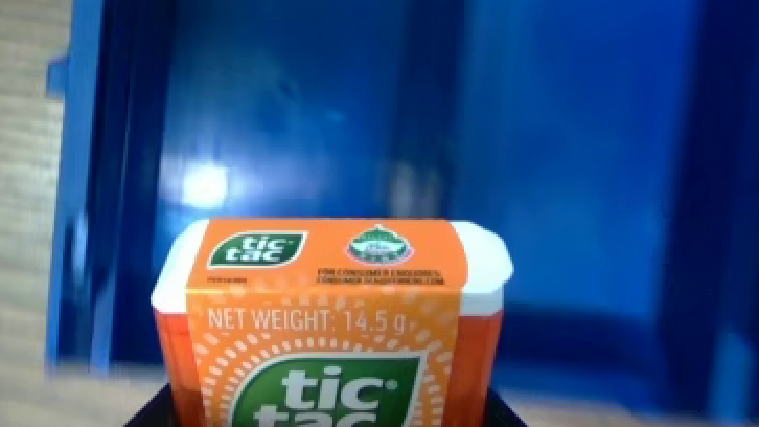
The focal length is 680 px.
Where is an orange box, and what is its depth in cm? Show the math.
Location: (327, 317)
Opposite edges: (172, 385), (488, 385)
Size in the image = 488 - 172 = 316 px
Real size ≈ 3.4 cm
Depth = focal length × real size / size in the image = 680 × 3.4 / 316 = 7.3 cm
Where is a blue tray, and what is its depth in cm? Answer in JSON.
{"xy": [588, 24], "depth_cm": 23.7}
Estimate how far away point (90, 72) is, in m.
0.155
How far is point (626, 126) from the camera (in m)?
0.240
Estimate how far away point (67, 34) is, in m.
0.236
